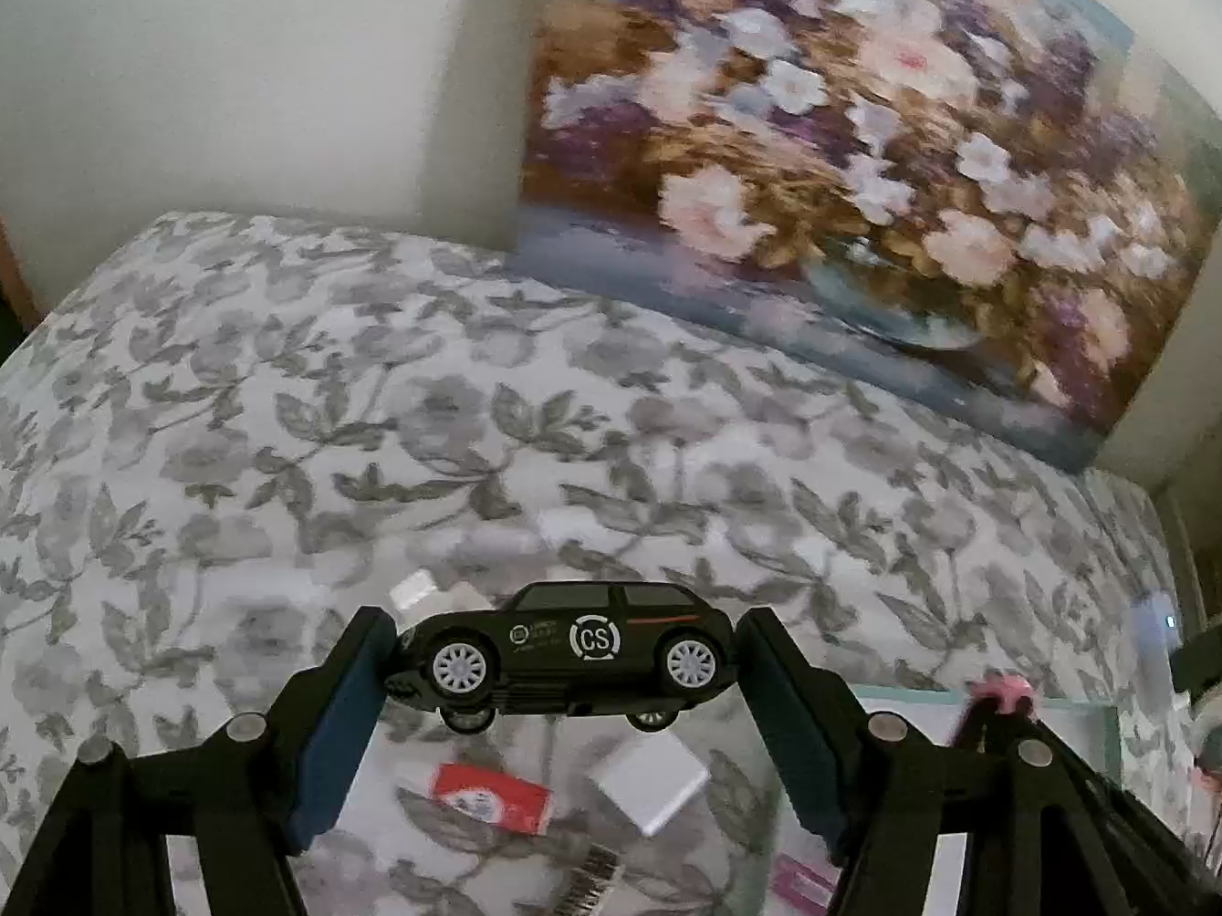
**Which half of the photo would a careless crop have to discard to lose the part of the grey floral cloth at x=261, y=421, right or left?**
left

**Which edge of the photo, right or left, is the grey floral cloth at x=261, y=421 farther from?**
right

